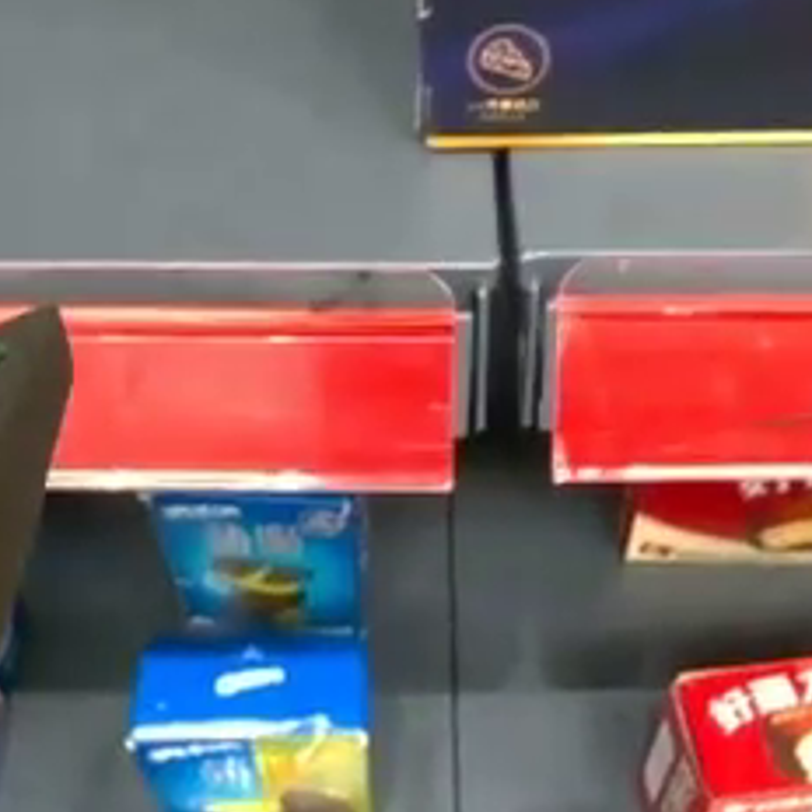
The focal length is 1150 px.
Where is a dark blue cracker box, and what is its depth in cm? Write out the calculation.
Position in the image: (246, 729)
Edges: (127, 740), (369, 740)
Size in the image = 369 - 127 = 242 px
True size ≈ 9.8 cm
Depth = focal length × true size / size in the image = 1150 × 9.8 / 242 = 46.6 cm
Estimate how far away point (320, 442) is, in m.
0.239
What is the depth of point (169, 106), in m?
0.264
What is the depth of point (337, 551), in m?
0.535
